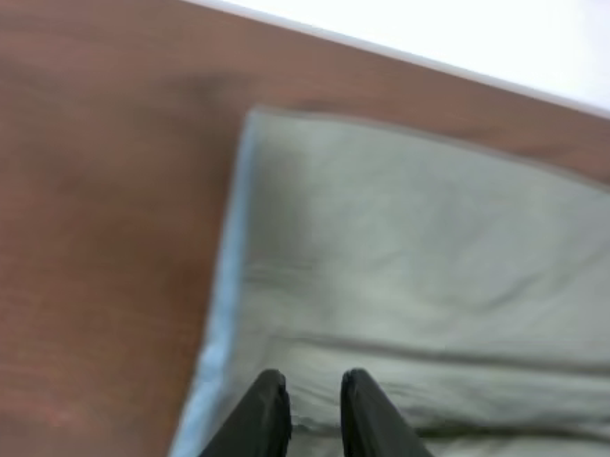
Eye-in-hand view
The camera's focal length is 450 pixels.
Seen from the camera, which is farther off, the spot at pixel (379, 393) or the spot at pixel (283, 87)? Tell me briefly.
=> The spot at pixel (283, 87) is further.
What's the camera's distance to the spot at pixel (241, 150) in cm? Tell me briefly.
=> 34.9 centimeters.
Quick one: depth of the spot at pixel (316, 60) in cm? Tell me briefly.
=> It's roughly 41.0 centimeters from the lens.
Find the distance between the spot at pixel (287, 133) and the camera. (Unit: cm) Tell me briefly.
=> Roughly 36.8 centimeters.
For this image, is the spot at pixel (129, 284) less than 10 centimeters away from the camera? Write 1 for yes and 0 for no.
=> 0
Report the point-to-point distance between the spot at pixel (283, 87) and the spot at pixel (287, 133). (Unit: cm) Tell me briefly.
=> 4.6 centimeters or so.
